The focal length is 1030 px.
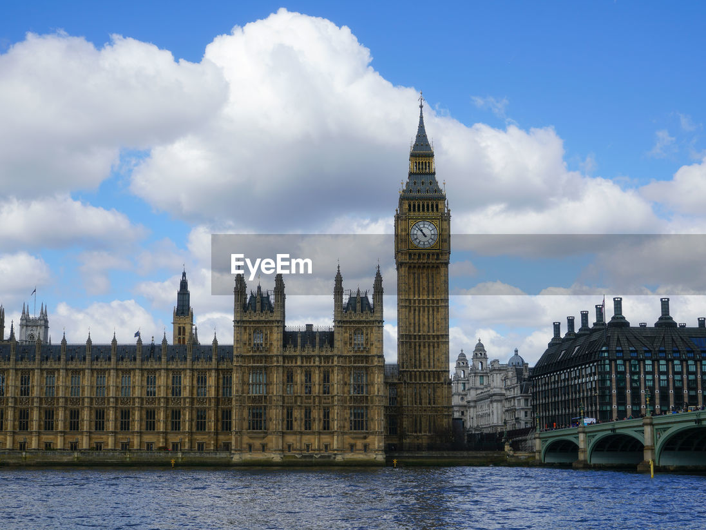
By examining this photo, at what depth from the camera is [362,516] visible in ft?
233

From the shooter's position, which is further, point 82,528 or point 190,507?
point 190,507

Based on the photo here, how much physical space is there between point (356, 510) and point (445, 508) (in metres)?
7.20

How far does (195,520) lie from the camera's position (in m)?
69.9

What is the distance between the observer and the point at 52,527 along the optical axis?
65.7m

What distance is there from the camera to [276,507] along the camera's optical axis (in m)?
77.0

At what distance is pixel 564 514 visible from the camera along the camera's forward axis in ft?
242

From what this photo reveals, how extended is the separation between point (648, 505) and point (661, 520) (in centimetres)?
899

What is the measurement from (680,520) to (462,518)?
1429 centimetres

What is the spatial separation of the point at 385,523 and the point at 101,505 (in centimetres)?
2476

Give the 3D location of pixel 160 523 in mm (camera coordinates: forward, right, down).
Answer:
(68357, -12818, 17193)

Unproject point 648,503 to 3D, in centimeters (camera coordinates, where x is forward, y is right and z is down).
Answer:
(7860, 2242, 1809)

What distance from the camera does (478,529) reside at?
65344mm

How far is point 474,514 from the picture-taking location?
7323 centimetres

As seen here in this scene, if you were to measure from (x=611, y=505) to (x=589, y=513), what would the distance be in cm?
512

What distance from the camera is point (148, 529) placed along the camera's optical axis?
65.7 metres

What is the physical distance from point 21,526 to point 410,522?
25084 mm

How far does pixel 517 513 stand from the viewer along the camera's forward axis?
74791 millimetres

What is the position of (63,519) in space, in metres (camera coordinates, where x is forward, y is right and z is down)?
(70.05, -19.75, 17.34)
